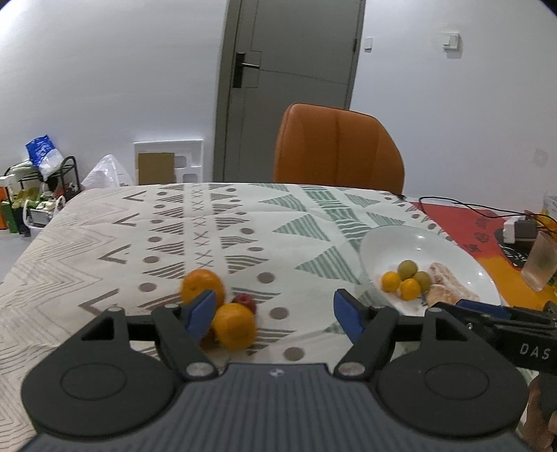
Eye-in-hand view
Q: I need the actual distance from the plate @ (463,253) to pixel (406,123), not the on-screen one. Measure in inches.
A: 43
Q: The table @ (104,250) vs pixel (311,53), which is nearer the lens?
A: table @ (104,250)
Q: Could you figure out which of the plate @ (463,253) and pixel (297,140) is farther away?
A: pixel (297,140)
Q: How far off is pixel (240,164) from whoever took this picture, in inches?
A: 67
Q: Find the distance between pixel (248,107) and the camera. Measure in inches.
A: 59
